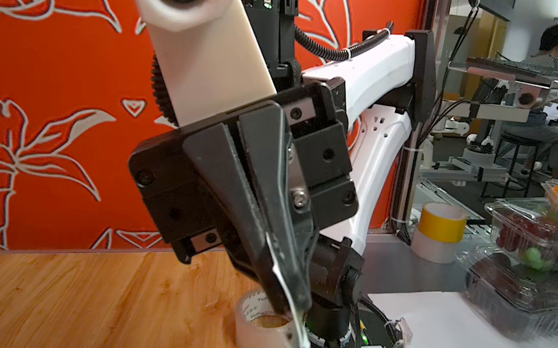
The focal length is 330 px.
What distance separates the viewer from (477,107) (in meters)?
0.714

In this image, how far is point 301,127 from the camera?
0.173 meters

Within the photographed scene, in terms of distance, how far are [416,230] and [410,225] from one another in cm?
10.0

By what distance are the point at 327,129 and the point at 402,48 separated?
30.3 cm

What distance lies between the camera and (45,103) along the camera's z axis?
2.160ft

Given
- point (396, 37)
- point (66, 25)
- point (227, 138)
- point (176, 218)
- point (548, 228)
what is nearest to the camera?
point (227, 138)

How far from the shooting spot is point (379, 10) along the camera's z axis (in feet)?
2.212

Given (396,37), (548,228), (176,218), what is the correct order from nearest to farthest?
(176,218), (396,37), (548,228)

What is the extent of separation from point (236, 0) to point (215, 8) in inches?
0.53

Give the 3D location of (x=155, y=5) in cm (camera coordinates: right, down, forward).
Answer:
(-4.6, -5.9, 12.9)

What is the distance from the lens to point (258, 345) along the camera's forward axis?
1.430ft

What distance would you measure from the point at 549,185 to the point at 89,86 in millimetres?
849

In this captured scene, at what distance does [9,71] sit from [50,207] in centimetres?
25.3

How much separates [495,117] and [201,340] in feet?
2.359

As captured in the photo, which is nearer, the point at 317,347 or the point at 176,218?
the point at 176,218

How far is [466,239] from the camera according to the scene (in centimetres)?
76.0

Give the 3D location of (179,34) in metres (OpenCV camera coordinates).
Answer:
(-0.041, -0.055, 0.144)

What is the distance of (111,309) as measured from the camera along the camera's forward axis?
0.520 meters

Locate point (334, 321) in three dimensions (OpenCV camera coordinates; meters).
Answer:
(0.076, 0.186, 0.445)

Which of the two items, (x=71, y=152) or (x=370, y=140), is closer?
(x=370, y=140)

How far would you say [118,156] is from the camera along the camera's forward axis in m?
0.705

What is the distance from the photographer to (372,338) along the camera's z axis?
485 millimetres

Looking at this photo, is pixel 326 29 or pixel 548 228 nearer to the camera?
pixel 548 228
